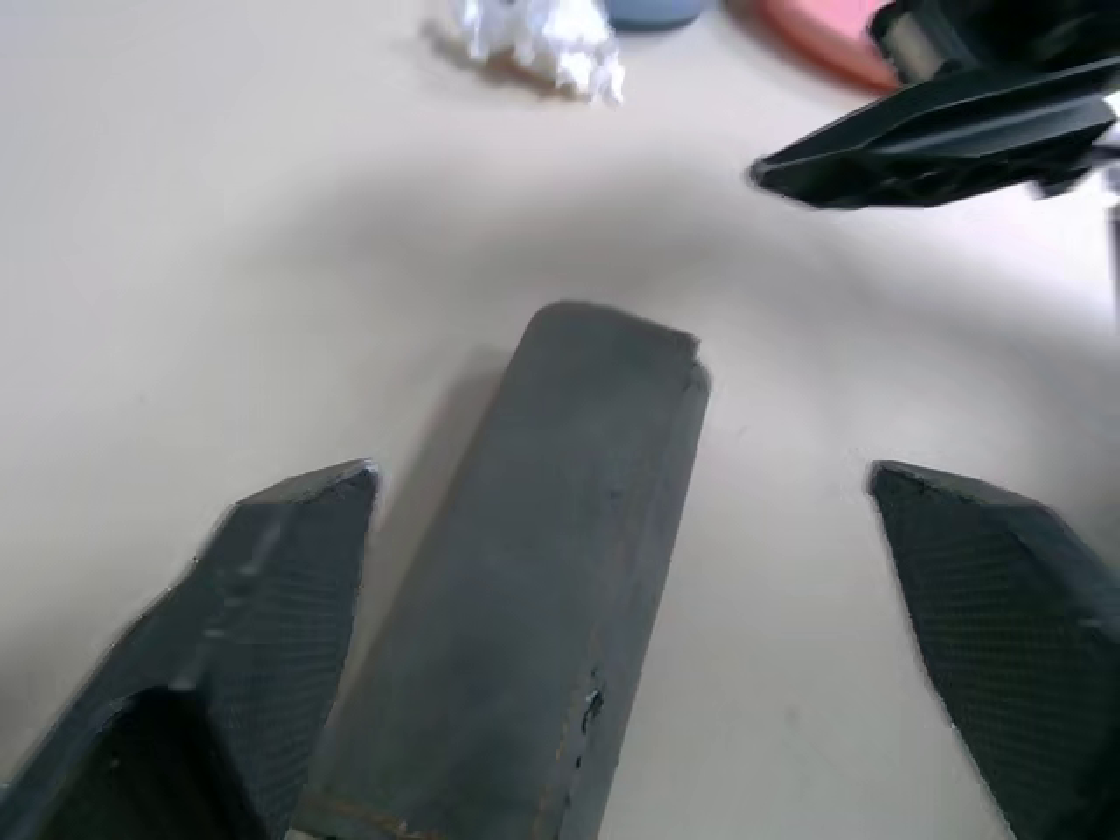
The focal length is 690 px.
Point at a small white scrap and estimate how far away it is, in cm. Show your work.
Pixel: (562, 39)
Edges: (468, 51), (618, 51)
Size in pixels = 618 - 468 = 150 px
Physical size ≈ 7.4 cm
Depth = focal length * physical size / size in pixels = 690 * 7.4 / 150 = 34.0 cm
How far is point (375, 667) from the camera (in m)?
0.14
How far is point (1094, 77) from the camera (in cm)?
13.6
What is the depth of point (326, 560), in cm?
8.1
